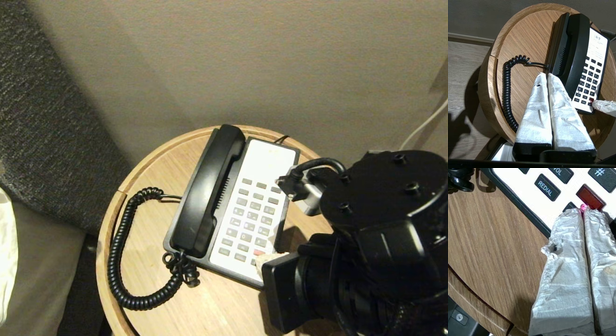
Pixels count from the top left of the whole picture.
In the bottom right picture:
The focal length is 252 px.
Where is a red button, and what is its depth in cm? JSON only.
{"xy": [590, 196], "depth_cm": 12.4}
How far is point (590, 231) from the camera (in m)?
0.105
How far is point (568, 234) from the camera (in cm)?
10.2
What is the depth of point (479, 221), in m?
0.204
